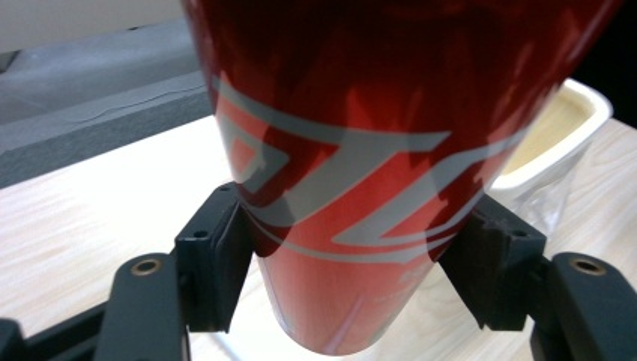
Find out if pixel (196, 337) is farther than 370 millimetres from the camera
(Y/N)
N
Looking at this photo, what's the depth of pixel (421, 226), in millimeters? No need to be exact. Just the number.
62
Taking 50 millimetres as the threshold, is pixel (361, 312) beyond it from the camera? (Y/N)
Y
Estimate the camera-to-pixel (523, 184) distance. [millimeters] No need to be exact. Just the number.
175
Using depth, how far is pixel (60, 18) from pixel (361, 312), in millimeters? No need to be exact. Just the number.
1632
